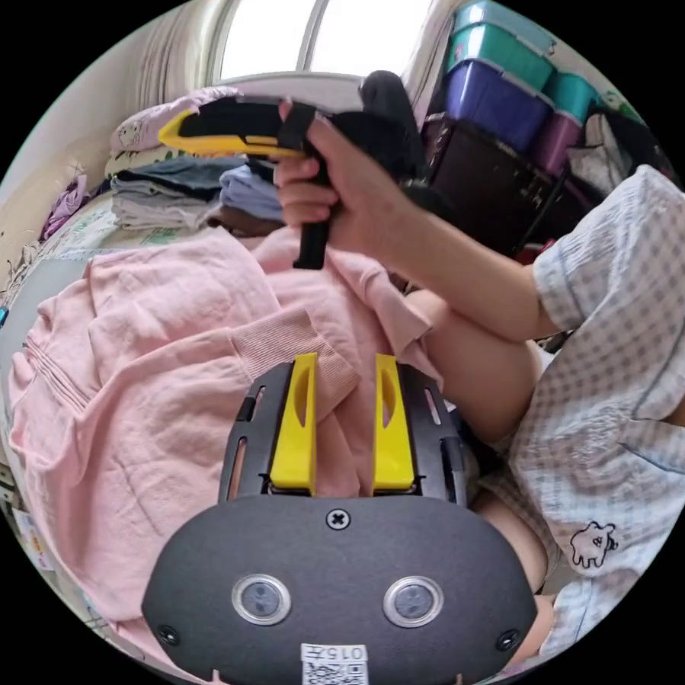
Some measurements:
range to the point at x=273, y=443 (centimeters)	7.0
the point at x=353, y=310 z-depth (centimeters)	24.6
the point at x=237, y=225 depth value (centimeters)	34.9
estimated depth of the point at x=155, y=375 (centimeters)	17.5
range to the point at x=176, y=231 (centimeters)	37.2
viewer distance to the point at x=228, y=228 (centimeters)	35.1
